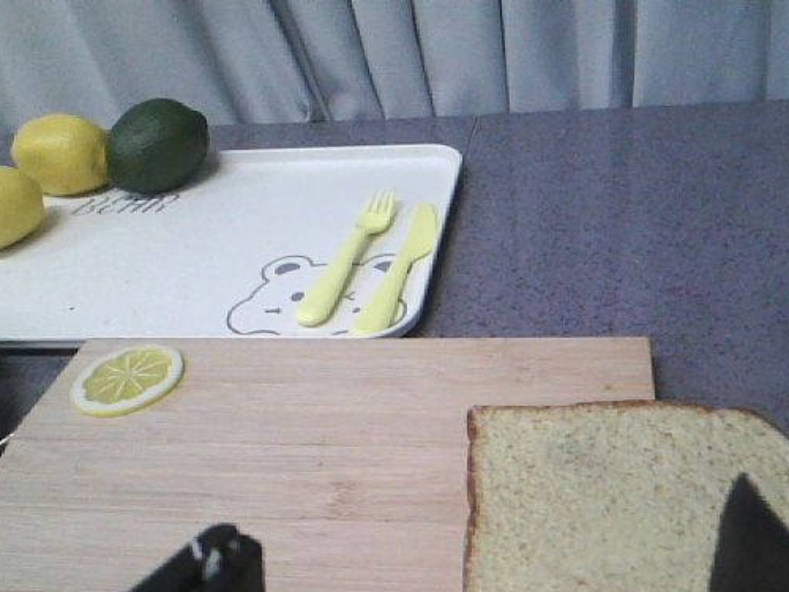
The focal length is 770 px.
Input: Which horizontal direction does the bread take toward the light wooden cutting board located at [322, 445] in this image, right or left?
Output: Left
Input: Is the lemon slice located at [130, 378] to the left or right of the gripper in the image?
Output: Left
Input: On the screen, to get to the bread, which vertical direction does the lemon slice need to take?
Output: Down
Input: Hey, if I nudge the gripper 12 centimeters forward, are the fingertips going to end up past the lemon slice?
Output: No
